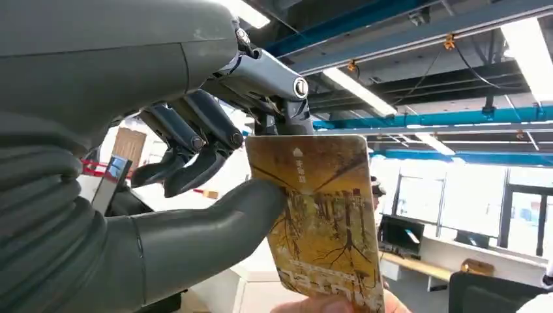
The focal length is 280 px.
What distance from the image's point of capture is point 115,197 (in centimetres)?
97.3

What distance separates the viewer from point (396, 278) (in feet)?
8.06
